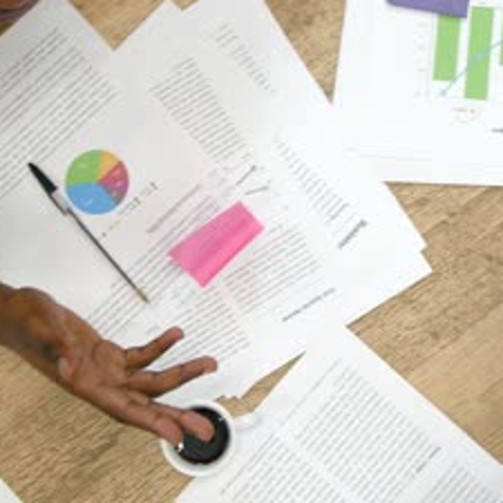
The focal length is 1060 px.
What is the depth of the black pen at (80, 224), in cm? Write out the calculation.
Edge pixels: (28, 162), (143, 302)
Physical size across the view: about 16.3 cm
Size in pixels = sqrt((143 - 28)^2 + (302 - 162)^2) = 181 px
Depth = focal length * physical size / size in pixels = 1060 * 16.3 / 181 = 95.5 cm
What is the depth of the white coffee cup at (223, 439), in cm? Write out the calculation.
Edge pixels: (161, 453), (256, 417)
Physical size across the view: about 8.8 cm
Size in pixels = sqrt((256 - 161)^2 + (453 - 417)^2) = 102 px
Depth = focal length * physical size / size in pixels = 1060 * 8.8 / 102 = 91.5 cm
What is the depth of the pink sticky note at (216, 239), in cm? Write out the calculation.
Edge pixels: (184, 271), (249, 209)
Physical size across the view: about 8.1 cm
Size in pixels = sqrt((249 - 184)^2 + (271 - 209)^2) = 90 px
Depth = focal length * physical size / size in pixels = 1060 * 8.1 / 90 = 95.4 cm
